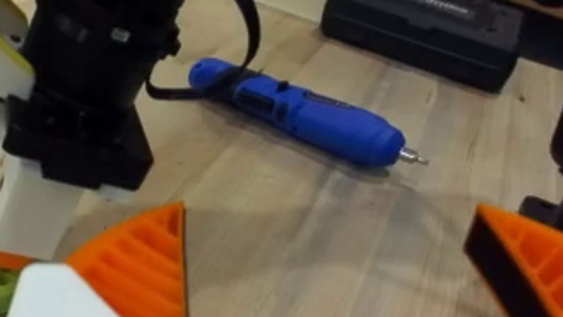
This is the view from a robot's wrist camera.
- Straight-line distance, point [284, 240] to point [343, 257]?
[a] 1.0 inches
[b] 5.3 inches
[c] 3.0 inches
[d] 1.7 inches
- [d]
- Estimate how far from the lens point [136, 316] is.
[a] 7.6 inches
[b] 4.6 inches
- [b]
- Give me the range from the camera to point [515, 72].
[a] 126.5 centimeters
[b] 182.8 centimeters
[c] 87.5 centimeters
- [c]
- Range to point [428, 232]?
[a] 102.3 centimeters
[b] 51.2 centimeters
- [b]
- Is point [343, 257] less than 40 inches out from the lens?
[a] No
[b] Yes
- [b]
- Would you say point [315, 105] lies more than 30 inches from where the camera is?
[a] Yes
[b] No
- [b]
